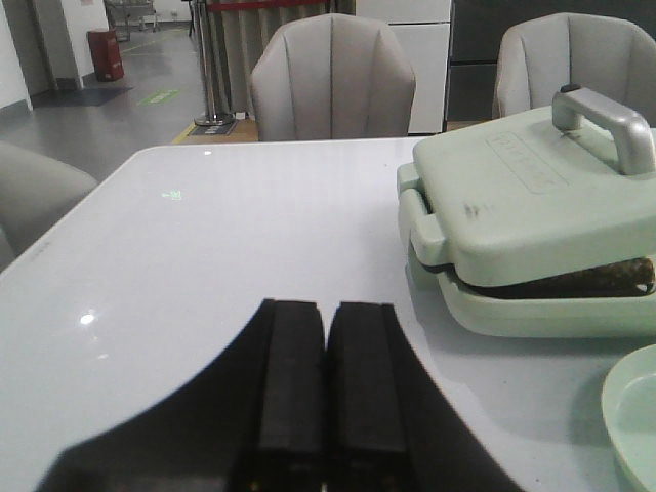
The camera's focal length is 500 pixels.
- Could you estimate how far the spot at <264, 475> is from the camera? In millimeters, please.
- 71mm from the camera.
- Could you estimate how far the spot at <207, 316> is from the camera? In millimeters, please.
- 452mm from the camera.
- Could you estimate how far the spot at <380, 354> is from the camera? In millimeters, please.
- 93mm from the camera.
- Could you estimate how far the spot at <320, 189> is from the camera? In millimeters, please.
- 712mm from the camera.
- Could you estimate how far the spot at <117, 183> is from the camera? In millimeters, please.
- 756mm from the camera.
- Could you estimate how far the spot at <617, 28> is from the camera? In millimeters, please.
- 1257mm from the camera.
